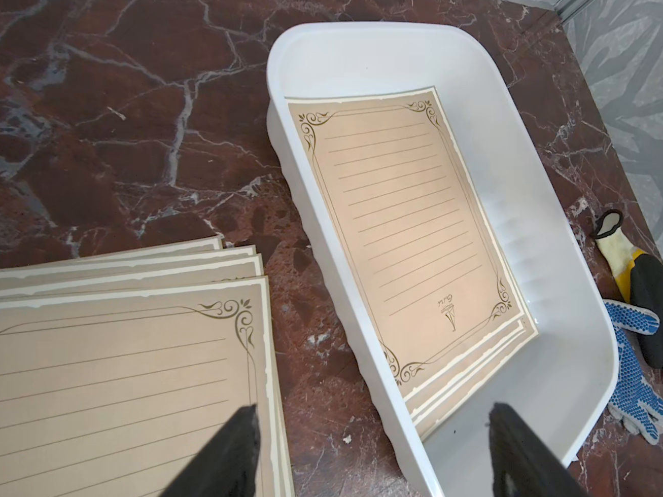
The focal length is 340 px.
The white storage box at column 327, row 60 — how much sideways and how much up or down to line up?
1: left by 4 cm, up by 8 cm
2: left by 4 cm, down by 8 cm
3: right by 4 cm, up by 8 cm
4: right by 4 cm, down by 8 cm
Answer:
1
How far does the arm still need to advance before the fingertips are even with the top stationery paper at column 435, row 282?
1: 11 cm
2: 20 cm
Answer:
2
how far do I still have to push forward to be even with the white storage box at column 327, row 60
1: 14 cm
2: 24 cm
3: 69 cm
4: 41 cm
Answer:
2
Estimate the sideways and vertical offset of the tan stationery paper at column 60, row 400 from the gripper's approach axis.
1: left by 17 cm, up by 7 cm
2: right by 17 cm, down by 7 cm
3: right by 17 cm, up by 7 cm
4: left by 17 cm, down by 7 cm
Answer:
4
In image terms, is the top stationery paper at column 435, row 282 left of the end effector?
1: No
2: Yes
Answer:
1
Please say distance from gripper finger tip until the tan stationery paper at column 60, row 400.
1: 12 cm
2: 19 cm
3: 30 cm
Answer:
2
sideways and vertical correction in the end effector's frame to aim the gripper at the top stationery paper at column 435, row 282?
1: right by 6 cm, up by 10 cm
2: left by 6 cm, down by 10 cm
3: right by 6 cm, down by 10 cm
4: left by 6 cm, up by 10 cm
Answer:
3
